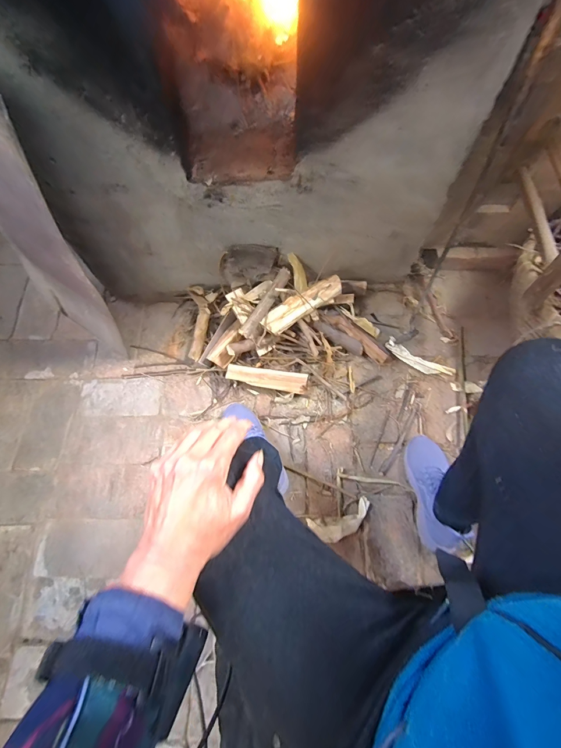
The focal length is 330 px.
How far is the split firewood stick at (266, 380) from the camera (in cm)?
84.0
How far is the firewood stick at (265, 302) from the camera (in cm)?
81.6
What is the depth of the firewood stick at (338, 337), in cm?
86.2
